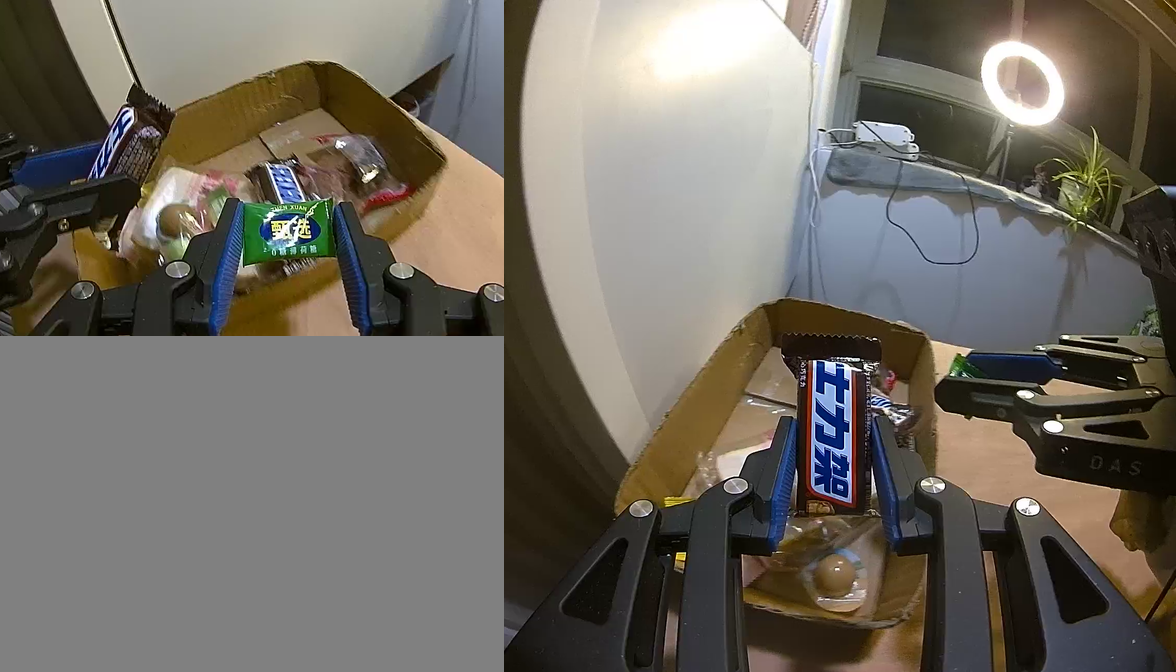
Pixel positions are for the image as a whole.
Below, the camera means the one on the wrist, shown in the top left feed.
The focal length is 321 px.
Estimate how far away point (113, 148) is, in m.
0.129
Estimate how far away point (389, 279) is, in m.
0.072
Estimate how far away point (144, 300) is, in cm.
6.2
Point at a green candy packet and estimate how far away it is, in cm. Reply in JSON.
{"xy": [289, 232], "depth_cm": 11.5}
